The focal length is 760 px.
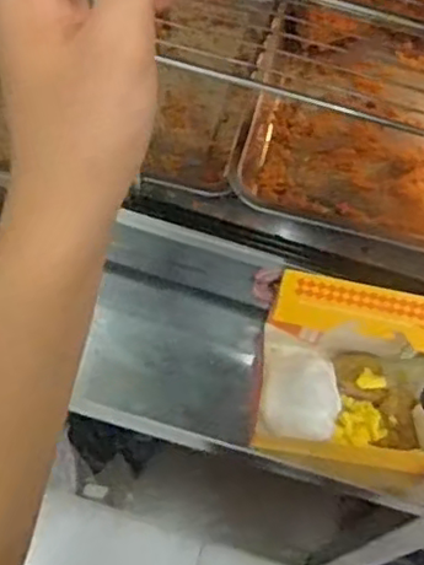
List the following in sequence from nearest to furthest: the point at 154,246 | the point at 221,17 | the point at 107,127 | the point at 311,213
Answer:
the point at 107,127
the point at 221,17
the point at 311,213
the point at 154,246

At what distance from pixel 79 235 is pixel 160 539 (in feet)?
4.029

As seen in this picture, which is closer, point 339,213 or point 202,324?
point 339,213

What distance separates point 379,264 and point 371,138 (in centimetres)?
14.4

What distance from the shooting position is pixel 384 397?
2.465 ft

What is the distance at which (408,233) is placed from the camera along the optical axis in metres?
0.690

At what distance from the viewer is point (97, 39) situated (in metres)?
0.256

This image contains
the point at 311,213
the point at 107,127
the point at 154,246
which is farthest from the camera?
the point at 154,246

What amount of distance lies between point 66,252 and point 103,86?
0.065m

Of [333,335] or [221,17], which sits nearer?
[221,17]

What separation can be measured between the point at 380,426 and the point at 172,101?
0.389m

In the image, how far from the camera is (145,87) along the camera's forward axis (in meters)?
0.269

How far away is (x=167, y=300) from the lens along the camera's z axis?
80.8cm

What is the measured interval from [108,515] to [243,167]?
87.2 cm

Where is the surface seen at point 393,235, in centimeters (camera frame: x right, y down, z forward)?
(16.5, -4.4, 69.2)

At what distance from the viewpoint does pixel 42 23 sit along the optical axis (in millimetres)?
268

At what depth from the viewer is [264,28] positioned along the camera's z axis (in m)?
0.604

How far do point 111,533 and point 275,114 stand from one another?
912mm

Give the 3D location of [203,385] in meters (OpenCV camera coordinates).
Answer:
(-0.009, 0.106, 0.812)

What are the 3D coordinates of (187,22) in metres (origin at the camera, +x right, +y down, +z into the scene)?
(-0.021, -0.222, 0.626)

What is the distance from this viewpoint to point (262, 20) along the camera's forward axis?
2.001 ft

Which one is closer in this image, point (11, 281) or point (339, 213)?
point (11, 281)

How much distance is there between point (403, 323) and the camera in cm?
66.5
